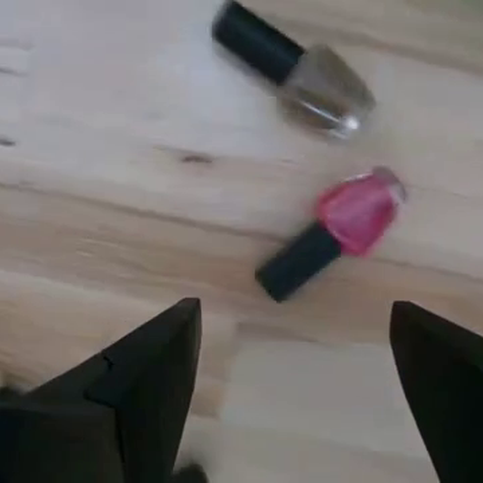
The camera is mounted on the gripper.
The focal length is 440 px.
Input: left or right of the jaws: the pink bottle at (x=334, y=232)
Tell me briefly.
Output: Pretty sure it's right.
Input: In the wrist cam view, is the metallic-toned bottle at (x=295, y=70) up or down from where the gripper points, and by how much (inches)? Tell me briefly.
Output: You need 2.3 inches up.
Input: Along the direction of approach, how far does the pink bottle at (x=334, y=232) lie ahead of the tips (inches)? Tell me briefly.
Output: 1.9 inches forward.
